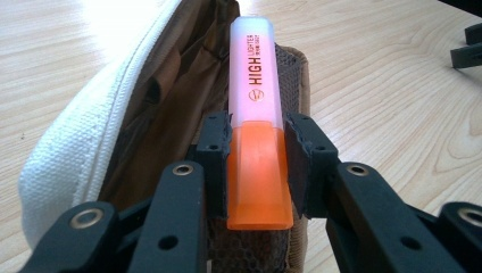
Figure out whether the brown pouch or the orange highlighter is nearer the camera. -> Going with the orange highlighter.
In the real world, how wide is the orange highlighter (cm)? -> Best guess: 2.0 centimetres.
